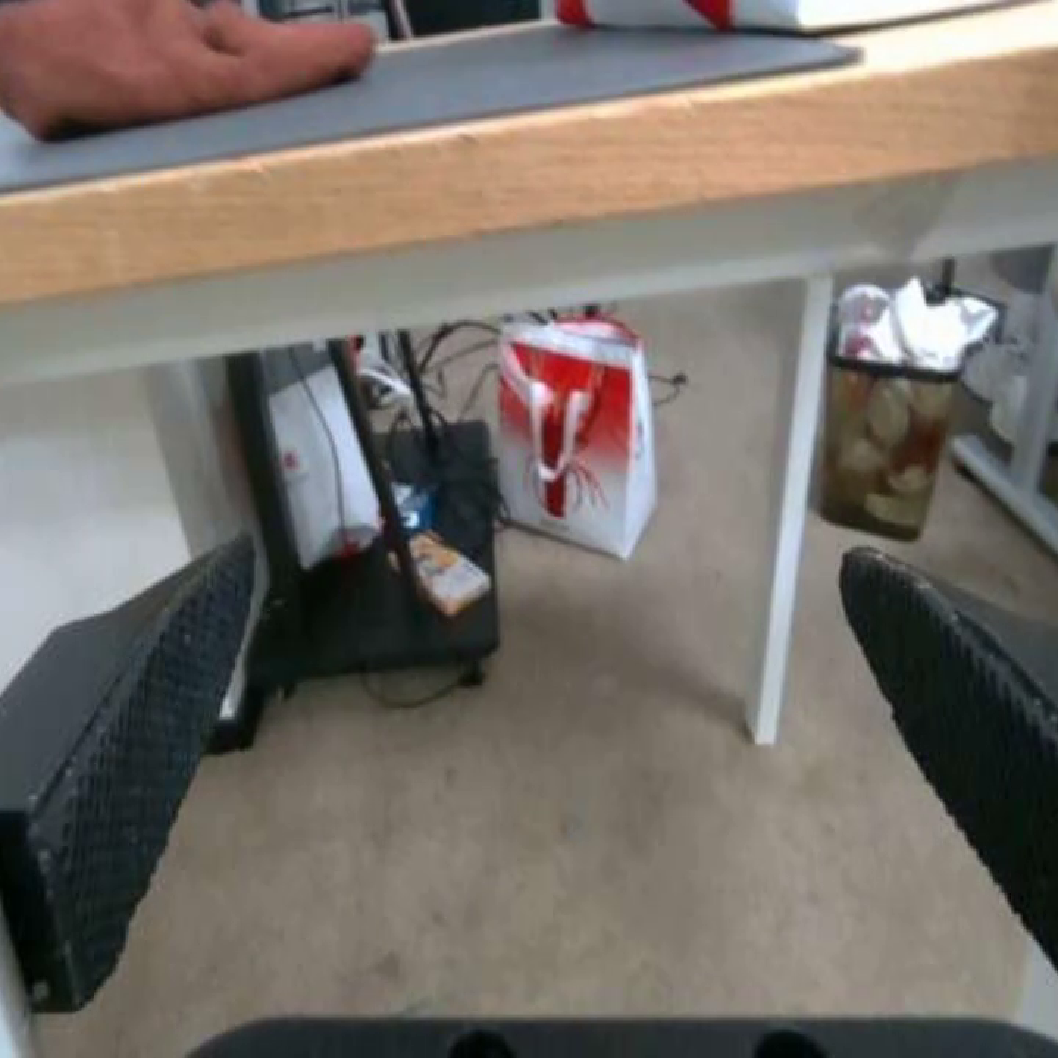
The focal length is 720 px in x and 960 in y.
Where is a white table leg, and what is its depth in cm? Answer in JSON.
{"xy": [785, 501], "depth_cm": 87.6}
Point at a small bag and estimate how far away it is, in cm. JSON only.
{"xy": [578, 432], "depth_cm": 134.1}
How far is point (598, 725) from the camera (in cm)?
107.3
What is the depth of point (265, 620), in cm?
122.8
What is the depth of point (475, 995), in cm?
82.0
